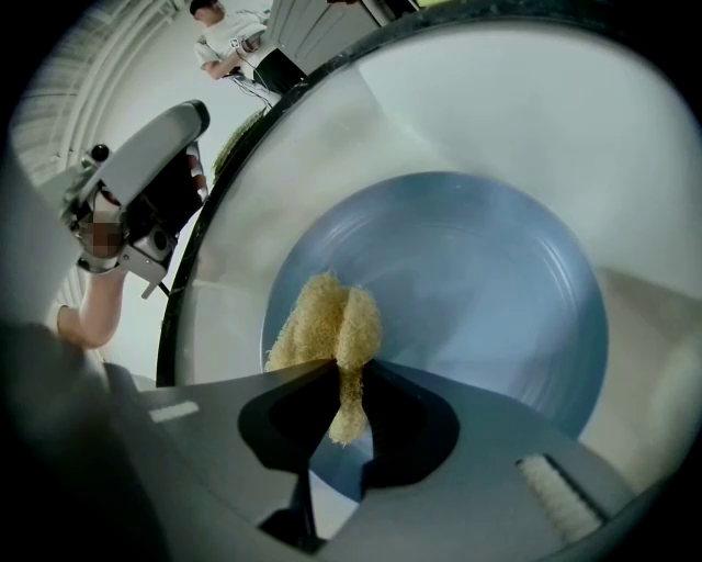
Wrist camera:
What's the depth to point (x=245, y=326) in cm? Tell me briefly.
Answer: Approximately 17.1 cm.
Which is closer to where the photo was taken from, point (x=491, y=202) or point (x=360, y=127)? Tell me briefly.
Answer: Point (x=491, y=202), it seems.
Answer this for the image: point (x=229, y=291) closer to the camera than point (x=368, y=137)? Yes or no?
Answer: No
